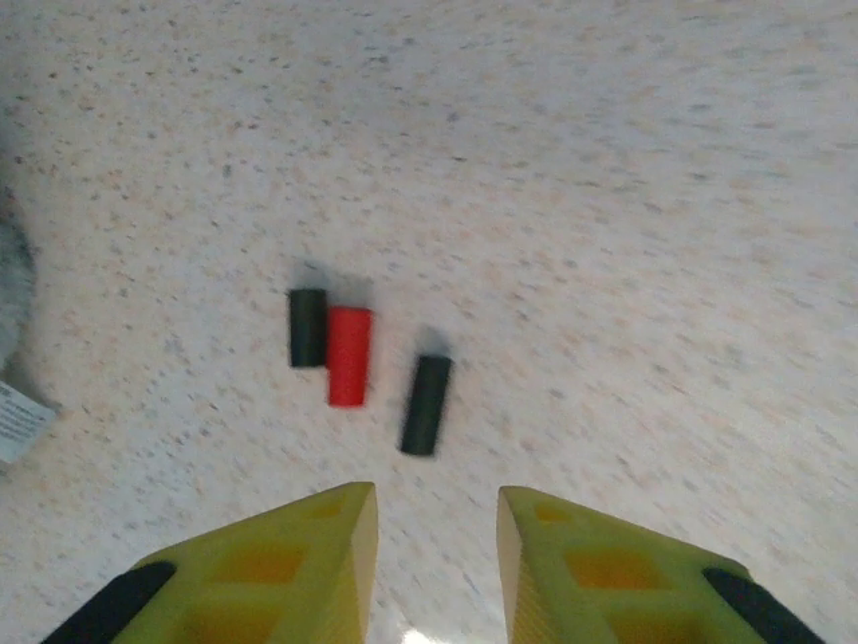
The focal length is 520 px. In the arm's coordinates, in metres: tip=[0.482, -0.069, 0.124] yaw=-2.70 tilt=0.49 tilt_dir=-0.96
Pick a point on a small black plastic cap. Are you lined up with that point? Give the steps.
Small black plastic cap: at (433, 369)
Going straight down, the gripper lands at: (464, 412)
Offset right in the picture: about -0.012 m
Offset up in the picture: about 0.018 m
Picture right, in the arm's axes = (cos(yaw), sin(yaw)) = (cos(-2.70), sin(-2.70)) = (-0.904, -0.427)
Picture up, in the arm's axes = (-sin(yaw), cos(yaw)) = (0.427, -0.904)
Move = offset right * picture right + offset up * picture up = -0.012 * (-0.904, -0.427) + 0.018 * (0.427, -0.904) = (0.019, -0.011) m
Goal = tip + move = (0.482, -0.069) + (0.019, -0.011) = (0.501, -0.080) m
Length of the move = sqrt(0.019^2 + (-0.011)^2) = 0.022 m
Lined up (within 0.02 m)? 0.022 >= 0.02, so no
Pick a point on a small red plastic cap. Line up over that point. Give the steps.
Small red plastic cap: at (350, 325)
Going straight down, the gripper lands at: (464, 412)
Offset right in the picture: about -0.041 m
Offset up in the picture: about 0.034 m
Picture right, in the arm's axes = (cos(yaw), sin(yaw)) = (cos(-2.70), sin(-2.70)) = (-0.904, -0.427)
Picture up, in the arm's axes = (-sin(yaw), cos(yaw)) = (0.427, -0.904)
Move = offset right * picture right + offset up * picture up = -0.041 * (-0.904, -0.427) + 0.034 * (0.427, -0.904) = (0.052, -0.013) m
Goal = tip + move = (0.482, -0.069) + (0.052, -0.013) = (0.534, -0.082) m
Length of the move = sqrt(0.052^2 + (-0.013)^2) = 0.054 m
Already lined up (within 0.02 m)? 0.054 >= 0.02, so no
